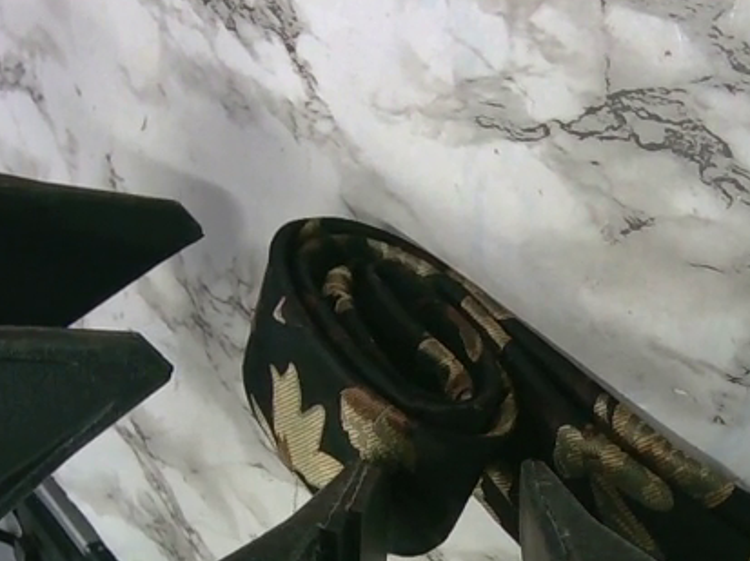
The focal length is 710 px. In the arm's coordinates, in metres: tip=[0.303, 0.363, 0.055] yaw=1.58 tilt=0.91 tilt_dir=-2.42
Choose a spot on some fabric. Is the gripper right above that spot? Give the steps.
Fabric: pixel (382, 360)
Going straight down, the gripper lands at: (449, 477)
Gap right in the picture: about -0.018 m
Gap up in the picture: about 0.023 m
Picture right, in the arm's axes = (cos(yaw), sin(yaw)) = (cos(1.58), sin(1.58)) = (-0.009, 1.000)
Picture up, in the arm's axes = (-sin(yaw), cos(yaw)) = (-1.000, -0.009)
Move = gap right * picture right + gap up * picture up = -0.018 * (-0.009, 1.000) + 0.023 * (-1.000, -0.009) = (-0.023, -0.018) m
Target = tip + move = (0.303, 0.363) + (-0.023, -0.018) = (0.280, 0.345) m
Distance to move = sqrt((-0.023)^2 + (-0.018)^2) = 0.029 m
Lined up (within 0.02 m)? 0.029 >= 0.02, so no
